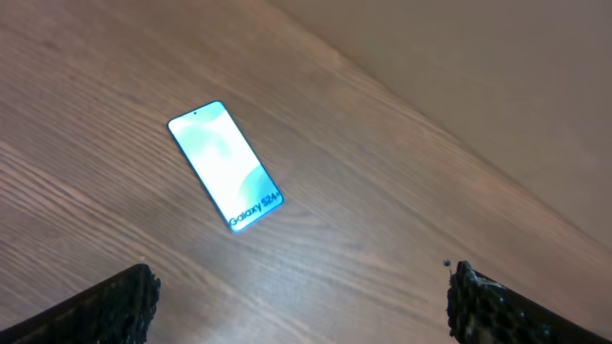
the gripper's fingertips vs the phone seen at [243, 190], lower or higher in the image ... lower
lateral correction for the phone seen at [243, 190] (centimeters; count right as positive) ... -8
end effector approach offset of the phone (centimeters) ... 26
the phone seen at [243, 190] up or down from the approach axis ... down
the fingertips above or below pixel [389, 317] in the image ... above
